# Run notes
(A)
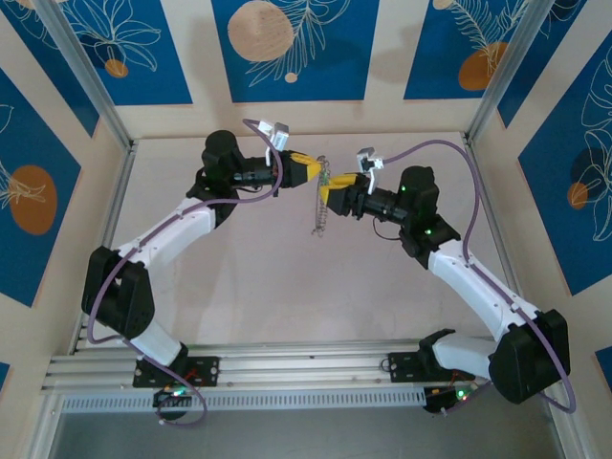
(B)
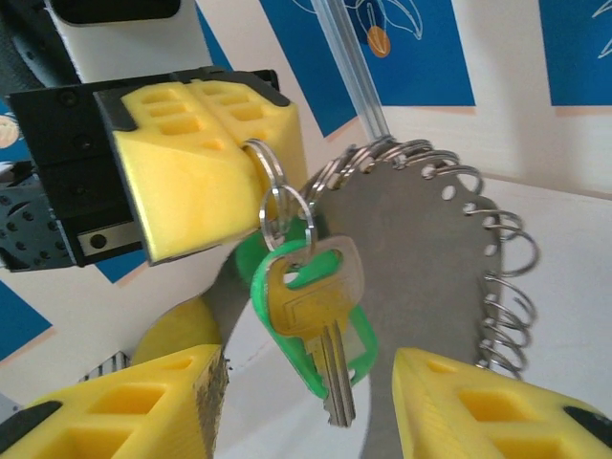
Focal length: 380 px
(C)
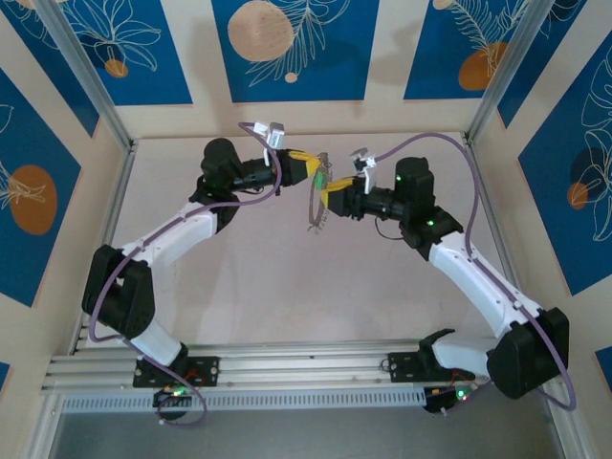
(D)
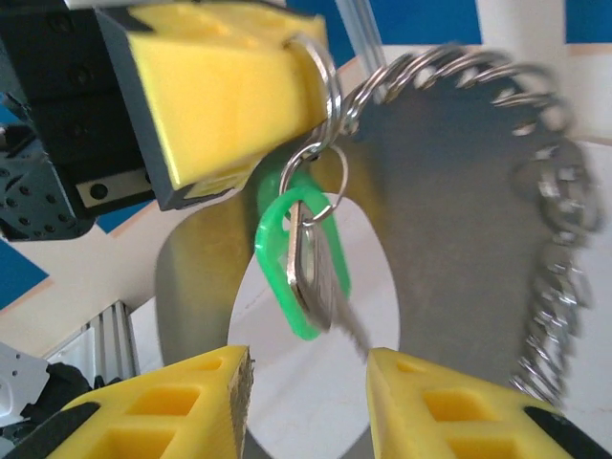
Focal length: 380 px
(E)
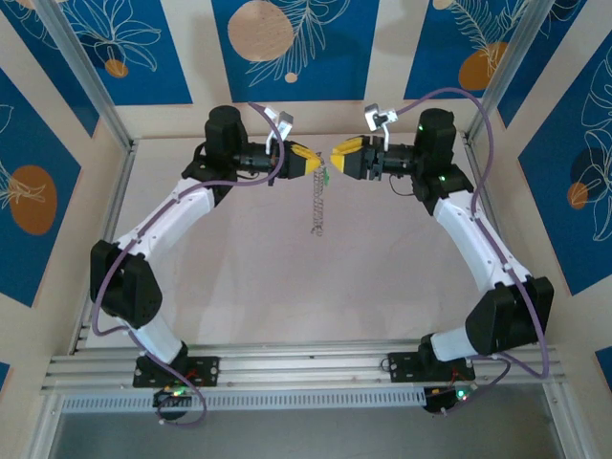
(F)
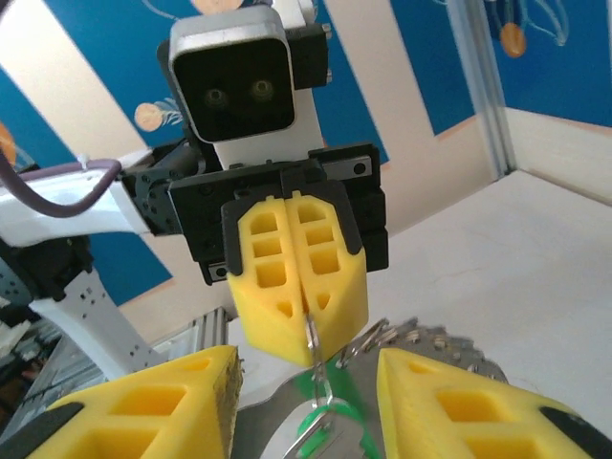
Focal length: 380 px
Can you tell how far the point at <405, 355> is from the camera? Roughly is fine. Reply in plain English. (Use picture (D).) Somewhere near 84 mm.
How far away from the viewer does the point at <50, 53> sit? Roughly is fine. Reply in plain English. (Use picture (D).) The camera is 111 mm from the point at <50, 53>.
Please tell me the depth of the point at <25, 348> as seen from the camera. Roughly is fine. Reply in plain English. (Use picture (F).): 1199 mm from the camera.
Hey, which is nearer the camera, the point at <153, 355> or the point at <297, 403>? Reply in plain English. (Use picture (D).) It looks like the point at <297, 403> is nearer.
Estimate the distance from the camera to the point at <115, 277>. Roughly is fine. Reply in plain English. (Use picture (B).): 698 mm from the camera.
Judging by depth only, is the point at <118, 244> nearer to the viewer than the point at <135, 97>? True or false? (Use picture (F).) false
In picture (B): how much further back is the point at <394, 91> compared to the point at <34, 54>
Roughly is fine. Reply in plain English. It's 587 mm deeper.
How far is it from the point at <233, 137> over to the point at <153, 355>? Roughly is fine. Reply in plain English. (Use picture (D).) Around 607 mm, point to point.
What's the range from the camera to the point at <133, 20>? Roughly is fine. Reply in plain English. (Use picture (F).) Depth: 621 mm.
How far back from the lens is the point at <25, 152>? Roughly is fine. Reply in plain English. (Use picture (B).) Somewhere near 589 mm.
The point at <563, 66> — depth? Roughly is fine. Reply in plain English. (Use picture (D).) Estimated at 496 mm.
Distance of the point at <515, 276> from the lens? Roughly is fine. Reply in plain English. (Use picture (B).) Looks like 451 mm.
